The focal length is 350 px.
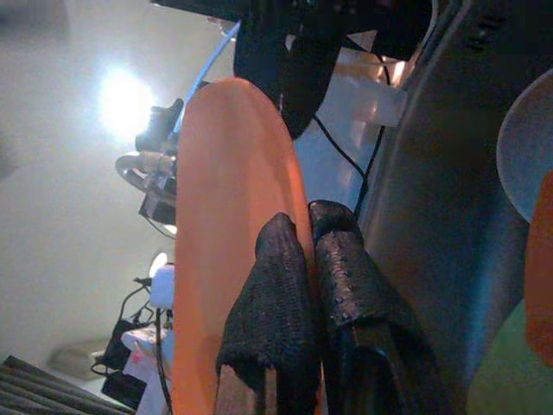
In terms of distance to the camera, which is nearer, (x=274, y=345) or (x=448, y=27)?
(x=274, y=345)

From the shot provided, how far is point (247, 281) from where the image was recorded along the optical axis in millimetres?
74

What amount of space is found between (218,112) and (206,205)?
52mm

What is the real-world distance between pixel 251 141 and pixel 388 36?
1.452 ft

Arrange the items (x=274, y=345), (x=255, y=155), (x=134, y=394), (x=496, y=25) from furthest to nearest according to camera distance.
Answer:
(x=134, y=394)
(x=496, y=25)
(x=255, y=155)
(x=274, y=345)

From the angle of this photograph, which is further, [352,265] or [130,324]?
[130,324]

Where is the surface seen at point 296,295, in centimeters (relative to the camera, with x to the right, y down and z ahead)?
(0.3, 1.6, 6.5)

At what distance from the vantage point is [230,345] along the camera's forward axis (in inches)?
2.38

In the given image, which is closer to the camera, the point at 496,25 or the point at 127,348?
the point at 496,25

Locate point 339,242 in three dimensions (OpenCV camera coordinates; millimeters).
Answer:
(13, 7, 75)

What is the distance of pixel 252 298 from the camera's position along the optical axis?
67mm

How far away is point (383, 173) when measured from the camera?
500 mm

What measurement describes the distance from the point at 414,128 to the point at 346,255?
45.6 centimetres

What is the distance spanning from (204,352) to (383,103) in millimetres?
427

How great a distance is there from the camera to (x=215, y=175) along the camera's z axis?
183 mm

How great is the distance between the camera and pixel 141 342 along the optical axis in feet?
1.797

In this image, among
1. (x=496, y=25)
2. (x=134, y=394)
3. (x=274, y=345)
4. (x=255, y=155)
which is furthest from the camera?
(x=134, y=394)

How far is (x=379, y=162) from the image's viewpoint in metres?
0.521

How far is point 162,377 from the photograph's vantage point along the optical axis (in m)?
0.502

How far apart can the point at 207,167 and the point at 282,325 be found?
5.65 inches

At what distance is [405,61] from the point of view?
1.729 ft

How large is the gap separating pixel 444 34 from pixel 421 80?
72 mm

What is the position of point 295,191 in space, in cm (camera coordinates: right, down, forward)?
(0.5, -0.5, 9.9)
